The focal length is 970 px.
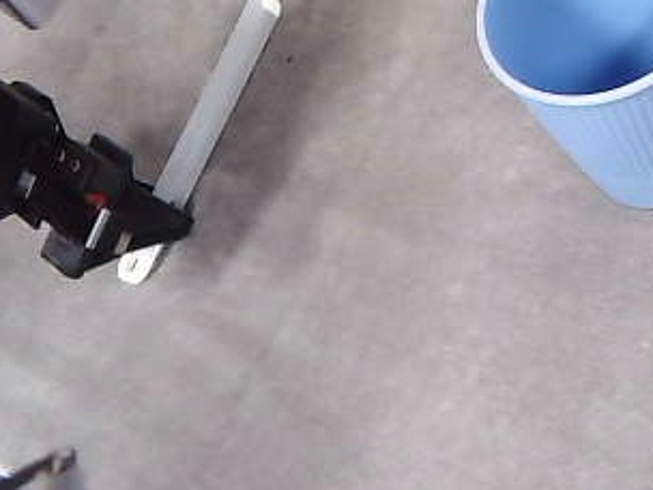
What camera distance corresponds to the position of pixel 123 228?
1.476ft

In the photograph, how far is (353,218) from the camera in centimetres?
46.0

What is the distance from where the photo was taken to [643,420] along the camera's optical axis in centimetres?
35.9

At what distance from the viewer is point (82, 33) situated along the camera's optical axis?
60.6cm

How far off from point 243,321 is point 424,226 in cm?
9.9

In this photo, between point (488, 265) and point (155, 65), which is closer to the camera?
point (488, 265)

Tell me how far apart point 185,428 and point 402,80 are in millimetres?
197

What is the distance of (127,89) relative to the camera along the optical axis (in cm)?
56.9

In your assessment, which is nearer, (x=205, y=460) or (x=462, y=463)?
(x=462, y=463)

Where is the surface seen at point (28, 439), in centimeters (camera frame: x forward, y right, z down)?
(50.5, -14.9, 9.9)

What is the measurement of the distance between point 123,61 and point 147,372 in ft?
0.639

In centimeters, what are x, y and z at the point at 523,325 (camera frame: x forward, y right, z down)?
(39.8, 8.2, 3.4)

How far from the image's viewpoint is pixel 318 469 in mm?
419

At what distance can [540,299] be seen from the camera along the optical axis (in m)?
0.398

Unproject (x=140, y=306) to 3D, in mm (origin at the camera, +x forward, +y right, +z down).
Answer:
(503, -94, 31)

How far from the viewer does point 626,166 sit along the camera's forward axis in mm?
341

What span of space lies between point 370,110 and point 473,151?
63 mm

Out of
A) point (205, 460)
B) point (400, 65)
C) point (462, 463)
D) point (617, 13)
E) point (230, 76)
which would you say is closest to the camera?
point (617, 13)

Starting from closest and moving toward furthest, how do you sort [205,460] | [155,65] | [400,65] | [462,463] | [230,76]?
[462,463] → [205,460] → [400,65] → [230,76] → [155,65]

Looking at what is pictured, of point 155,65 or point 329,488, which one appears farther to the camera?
point 155,65

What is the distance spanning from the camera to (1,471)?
0.507 meters

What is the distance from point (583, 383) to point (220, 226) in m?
0.207

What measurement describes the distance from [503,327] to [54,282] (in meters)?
0.258
